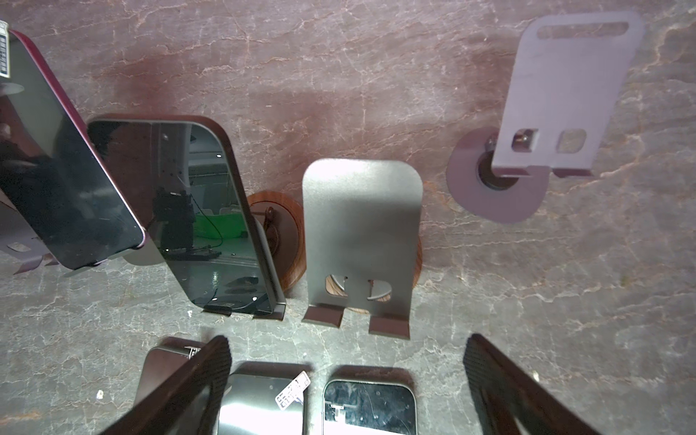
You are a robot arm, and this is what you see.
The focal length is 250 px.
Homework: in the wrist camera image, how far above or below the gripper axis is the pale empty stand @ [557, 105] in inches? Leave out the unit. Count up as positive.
2.9

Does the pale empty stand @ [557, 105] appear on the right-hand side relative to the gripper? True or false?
True.

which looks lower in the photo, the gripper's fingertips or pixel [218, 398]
Pixel [218, 398].

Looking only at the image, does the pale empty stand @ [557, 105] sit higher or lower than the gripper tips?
Higher.

